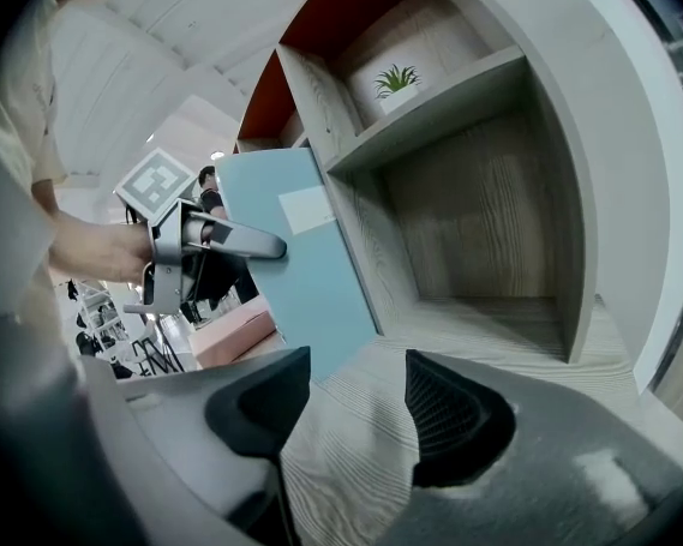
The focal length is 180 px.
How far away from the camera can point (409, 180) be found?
27.3cm

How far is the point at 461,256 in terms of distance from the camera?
26.2 cm

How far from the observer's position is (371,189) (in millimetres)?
282

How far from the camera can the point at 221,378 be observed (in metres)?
0.054

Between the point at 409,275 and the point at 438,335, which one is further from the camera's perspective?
the point at 409,275

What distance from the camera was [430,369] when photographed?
7.4 cm

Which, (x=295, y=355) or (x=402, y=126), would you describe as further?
(x=402, y=126)

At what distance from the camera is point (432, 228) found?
28.1 cm

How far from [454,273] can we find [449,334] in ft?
0.378

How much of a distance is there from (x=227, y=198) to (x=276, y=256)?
0.088m

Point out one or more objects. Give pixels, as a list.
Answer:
- small potted plant (394, 83)
- wood-grain counter (343, 443)

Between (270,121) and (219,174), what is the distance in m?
0.388

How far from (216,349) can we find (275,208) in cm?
35.6

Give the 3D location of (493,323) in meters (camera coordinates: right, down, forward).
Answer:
(0.206, 0.072, 0.197)

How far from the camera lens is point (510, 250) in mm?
199

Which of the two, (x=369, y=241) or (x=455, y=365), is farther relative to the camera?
(x=369, y=241)

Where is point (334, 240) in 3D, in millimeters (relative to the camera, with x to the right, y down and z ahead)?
(-10, -46, 252)

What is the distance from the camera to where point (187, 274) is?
0.165 m
